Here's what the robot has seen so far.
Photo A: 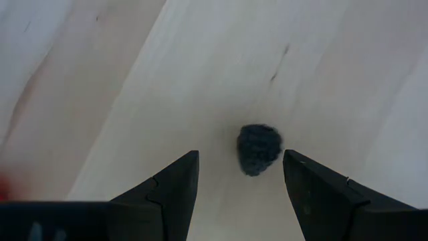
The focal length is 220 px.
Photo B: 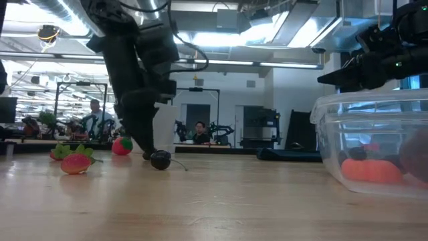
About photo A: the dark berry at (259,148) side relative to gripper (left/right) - right
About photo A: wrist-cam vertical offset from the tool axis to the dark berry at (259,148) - up: 7 mm
